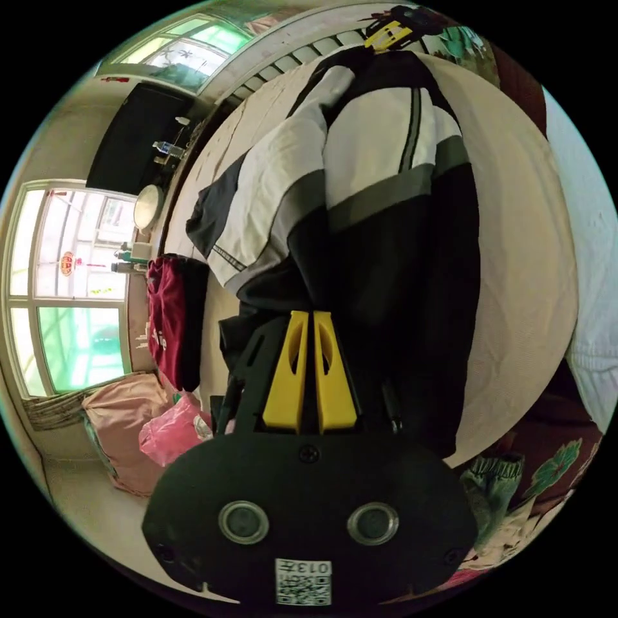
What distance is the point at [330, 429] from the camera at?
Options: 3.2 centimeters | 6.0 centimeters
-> 6.0 centimeters
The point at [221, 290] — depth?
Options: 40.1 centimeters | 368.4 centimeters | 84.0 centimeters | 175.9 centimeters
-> 40.1 centimeters
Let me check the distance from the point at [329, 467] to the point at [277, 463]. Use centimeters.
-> 1.5 centimeters
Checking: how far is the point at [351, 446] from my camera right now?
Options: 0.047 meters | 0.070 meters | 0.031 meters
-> 0.047 meters
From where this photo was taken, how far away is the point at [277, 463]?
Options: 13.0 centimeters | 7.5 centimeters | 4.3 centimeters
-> 4.3 centimeters
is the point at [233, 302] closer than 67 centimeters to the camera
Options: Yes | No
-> Yes
